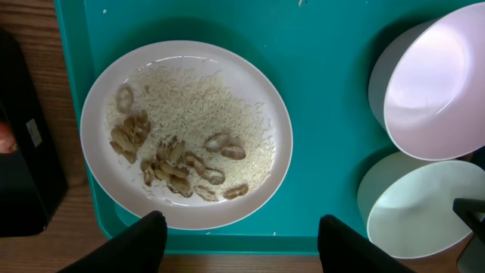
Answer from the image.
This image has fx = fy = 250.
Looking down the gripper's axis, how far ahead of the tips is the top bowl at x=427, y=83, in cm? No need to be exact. 15 centimetres
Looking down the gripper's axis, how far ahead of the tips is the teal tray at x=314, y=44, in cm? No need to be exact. 15 centimetres
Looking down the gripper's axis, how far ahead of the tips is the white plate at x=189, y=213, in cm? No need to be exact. 13 centimetres
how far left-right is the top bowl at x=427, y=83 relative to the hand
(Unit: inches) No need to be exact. 7 inches right
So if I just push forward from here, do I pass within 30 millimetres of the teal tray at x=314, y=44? No
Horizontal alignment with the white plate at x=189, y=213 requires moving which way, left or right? Left
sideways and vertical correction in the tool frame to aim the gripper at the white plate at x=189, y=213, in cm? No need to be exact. 6 centimetres left and 12 centimetres down
